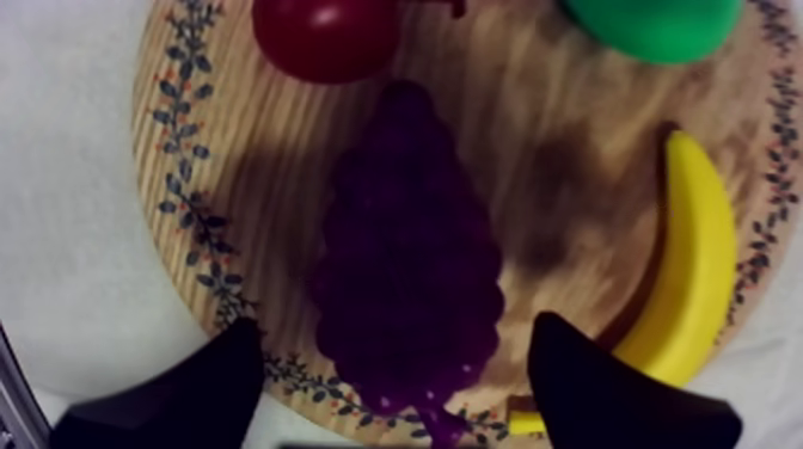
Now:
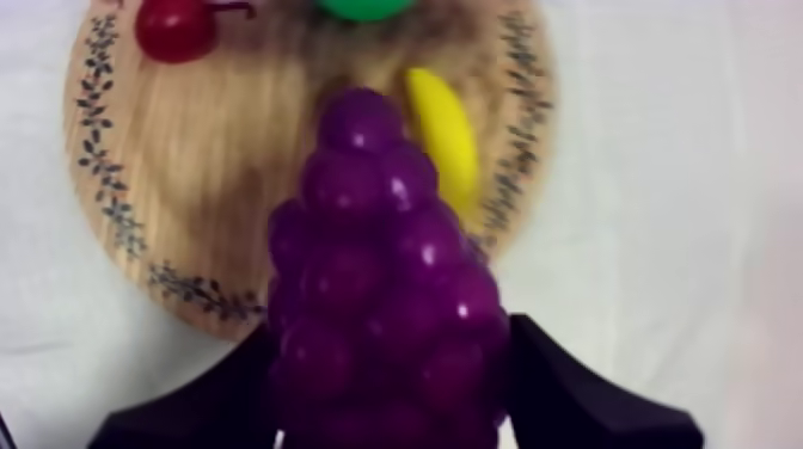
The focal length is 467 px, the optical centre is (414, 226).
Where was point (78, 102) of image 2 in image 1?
[154, 114]
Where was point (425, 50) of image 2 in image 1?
[686, 102]
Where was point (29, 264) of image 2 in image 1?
[90, 316]
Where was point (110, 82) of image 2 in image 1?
[207, 88]
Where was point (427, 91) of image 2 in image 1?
[694, 175]
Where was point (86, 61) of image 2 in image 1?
[168, 50]
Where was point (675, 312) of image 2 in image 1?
out of view
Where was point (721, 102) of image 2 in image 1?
out of view
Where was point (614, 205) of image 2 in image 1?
out of view
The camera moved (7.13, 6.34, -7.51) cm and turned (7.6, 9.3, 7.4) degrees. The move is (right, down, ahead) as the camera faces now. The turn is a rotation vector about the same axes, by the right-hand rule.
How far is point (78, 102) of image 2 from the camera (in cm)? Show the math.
Match in image 1: (154, 114)
Lens distortion: too large to triangulate
Depth ≈ 21.0 cm
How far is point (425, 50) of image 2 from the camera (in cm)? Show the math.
Match in image 1: (686, 102)
Lens distortion: too large to triangulate
Depth ≈ 26.0 cm
